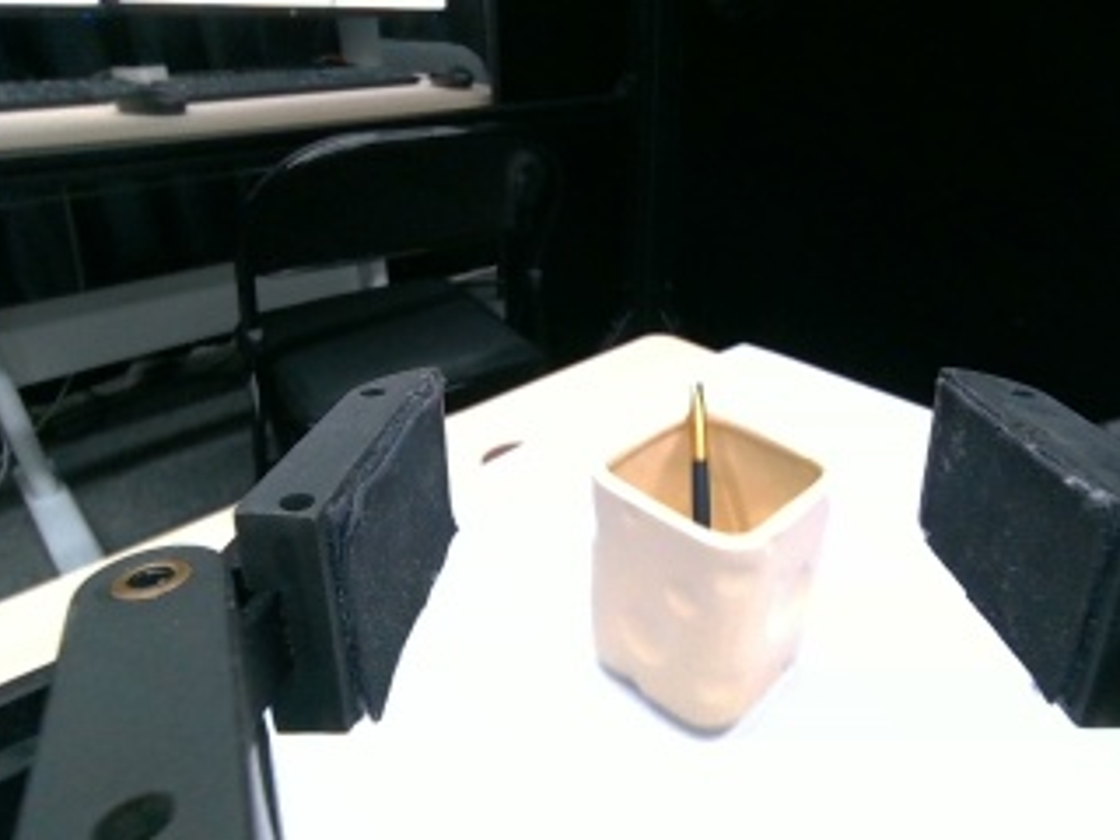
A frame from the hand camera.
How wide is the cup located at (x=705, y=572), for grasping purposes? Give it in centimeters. The span of the cup located at (x=705, y=572) from edge to edge is 9.0 centimeters.
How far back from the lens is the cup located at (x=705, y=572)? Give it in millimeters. The cup located at (x=705, y=572) lies at roughly 277 millimeters from the camera.
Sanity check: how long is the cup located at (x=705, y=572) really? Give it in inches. The actual length of the cup located at (x=705, y=572) is close to 5.3 inches.
